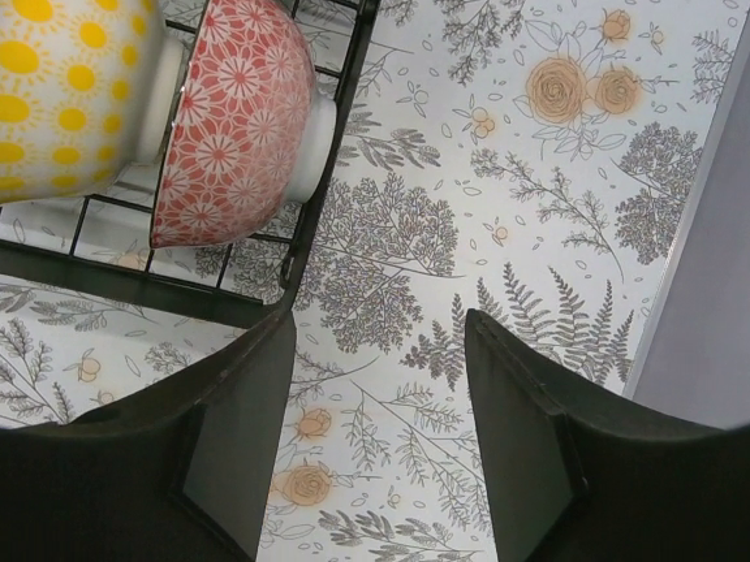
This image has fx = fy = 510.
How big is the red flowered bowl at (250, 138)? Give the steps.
Actual size ~ 9.1 cm
Edges: (222, 243), (284, 10)
Size in pixels = sqrt((284 - 222)**2 + (243 - 10)**2) = 241 px
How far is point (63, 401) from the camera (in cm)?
27.7
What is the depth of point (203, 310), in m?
0.226
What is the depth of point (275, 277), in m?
0.290
